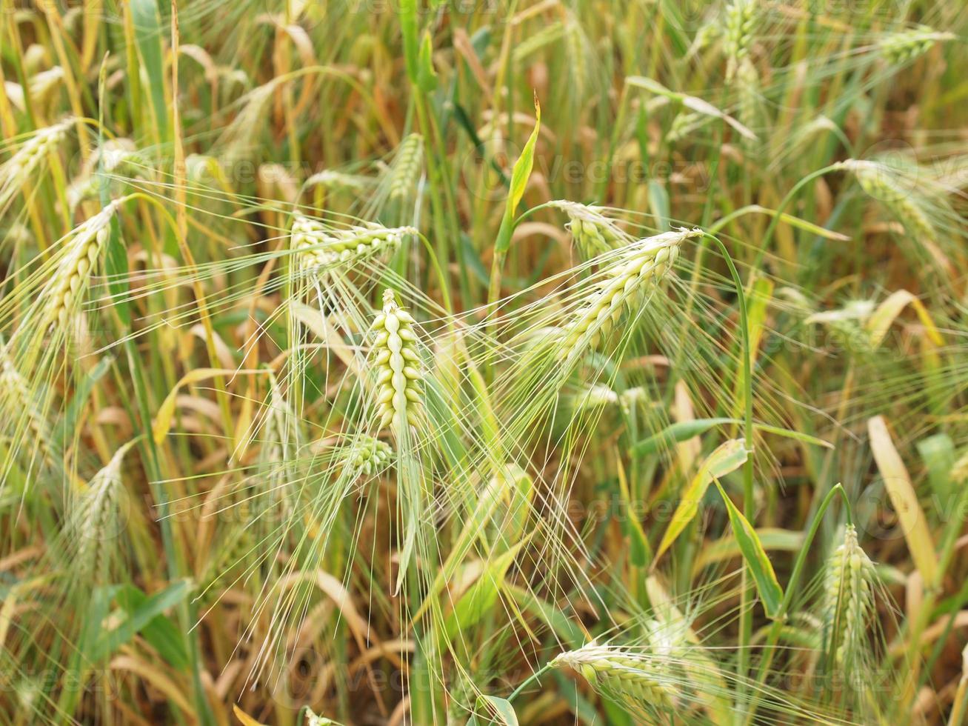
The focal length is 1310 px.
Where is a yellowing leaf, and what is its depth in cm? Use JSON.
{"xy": [902, 499], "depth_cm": 64.5}
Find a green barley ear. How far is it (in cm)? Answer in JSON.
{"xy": [847, 601], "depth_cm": 56.0}
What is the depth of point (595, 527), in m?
0.730
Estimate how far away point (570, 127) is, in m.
0.841
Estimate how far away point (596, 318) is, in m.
0.485
